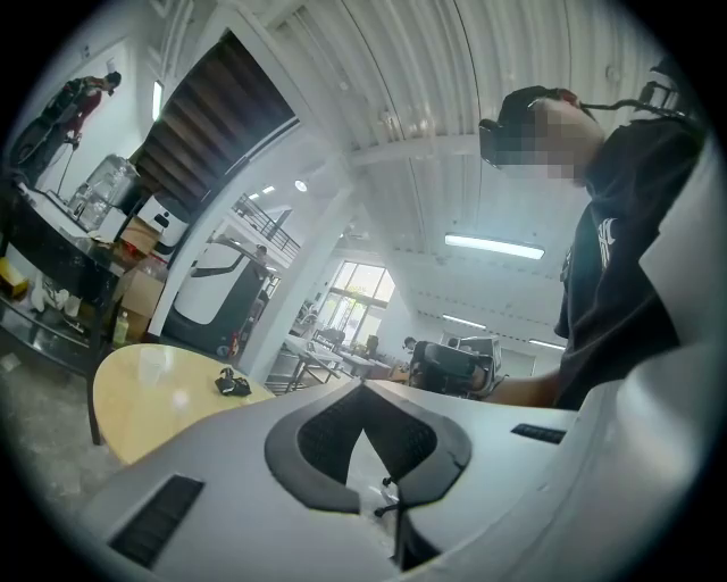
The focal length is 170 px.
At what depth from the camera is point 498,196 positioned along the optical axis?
140.8 cm

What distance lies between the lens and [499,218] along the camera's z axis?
1632 mm

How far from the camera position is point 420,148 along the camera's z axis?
124.4 cm

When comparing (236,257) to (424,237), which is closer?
(236,257)

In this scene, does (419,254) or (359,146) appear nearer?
(359,146)

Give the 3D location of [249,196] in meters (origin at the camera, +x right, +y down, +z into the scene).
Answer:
(-4.465, -3.691, 5.423)

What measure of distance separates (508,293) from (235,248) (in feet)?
13.91

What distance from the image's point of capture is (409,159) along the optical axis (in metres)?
1.53

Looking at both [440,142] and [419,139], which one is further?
[419,139]

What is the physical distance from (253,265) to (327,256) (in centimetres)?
75.9

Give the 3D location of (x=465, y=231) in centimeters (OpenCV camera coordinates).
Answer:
(136.1, -81.4, 207.0)

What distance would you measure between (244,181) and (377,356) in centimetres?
550.1

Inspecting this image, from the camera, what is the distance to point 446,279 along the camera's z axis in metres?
3.36

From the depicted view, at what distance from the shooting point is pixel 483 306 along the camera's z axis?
3.65m

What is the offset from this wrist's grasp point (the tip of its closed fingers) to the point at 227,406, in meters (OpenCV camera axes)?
(-0.420, 0.293, 0.267)

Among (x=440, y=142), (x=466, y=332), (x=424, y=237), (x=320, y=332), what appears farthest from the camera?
(x=466, y=332)

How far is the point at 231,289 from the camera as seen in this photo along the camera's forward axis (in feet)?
4.52

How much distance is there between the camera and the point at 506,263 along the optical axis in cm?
216.3

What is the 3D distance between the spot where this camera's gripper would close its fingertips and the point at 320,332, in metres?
3.65

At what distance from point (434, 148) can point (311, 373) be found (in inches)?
84.83

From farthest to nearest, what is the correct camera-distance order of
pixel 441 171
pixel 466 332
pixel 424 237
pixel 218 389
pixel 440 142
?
pixel 466 332 > pixel 424 237 > pixel 441 171 > pixel 440 142 > pixel 218 389

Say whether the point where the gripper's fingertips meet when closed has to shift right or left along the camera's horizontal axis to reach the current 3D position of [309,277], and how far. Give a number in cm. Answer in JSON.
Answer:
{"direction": "left", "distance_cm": 54.7}

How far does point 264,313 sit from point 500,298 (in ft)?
13.32

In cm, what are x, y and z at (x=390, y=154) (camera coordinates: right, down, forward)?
(24.7, -133.6, 140.2)

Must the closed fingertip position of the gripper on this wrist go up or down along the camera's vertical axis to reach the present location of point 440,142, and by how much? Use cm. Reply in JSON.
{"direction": "up", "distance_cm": 129.6}

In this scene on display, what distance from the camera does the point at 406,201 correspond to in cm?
208.7

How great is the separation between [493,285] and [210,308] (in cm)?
412.1
